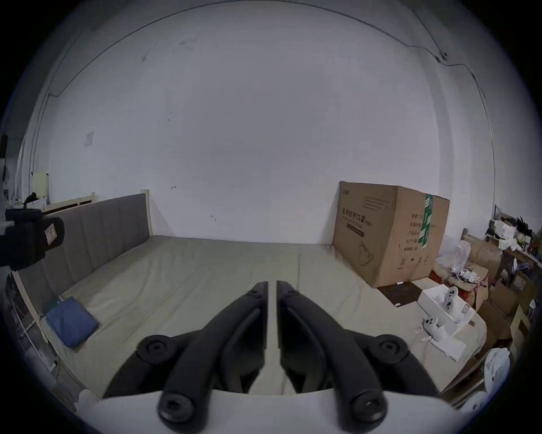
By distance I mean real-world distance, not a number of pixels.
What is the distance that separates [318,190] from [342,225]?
30.6cm

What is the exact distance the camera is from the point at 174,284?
22.92 inches

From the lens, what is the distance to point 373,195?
0.713 m

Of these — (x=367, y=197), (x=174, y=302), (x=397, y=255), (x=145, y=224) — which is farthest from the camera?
(x=145, y=224)

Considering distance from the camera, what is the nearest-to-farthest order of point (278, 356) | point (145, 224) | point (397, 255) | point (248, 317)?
point (248, 317)
point (278, 356)
point (397, 255)
point (145, 224)

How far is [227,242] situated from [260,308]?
1.098 m

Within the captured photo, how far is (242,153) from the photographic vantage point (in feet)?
3.428

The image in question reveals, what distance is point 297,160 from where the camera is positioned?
1072 mm

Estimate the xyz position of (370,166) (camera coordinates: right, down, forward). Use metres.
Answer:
(0.802, -0.406, 1.093)

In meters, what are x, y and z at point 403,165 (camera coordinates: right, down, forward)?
(1.221, -0.476, 1.092)

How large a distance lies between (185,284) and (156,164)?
98.5cm

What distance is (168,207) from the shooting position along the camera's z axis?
3.612 ft

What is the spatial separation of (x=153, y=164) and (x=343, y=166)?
4.871 feet

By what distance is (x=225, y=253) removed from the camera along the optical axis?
0.942 metres

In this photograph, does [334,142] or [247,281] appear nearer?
[247,281]

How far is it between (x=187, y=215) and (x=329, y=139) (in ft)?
3.940

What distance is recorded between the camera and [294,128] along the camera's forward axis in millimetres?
1016

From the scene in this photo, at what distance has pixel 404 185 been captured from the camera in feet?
3.738

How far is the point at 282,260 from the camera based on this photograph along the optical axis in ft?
2.964

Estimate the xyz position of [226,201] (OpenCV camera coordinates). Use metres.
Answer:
(-0.315, -0.112, 1.116)

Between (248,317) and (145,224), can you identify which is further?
(145,224)

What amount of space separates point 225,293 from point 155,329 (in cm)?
31.0

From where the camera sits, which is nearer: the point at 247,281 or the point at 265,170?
the point at 247,281
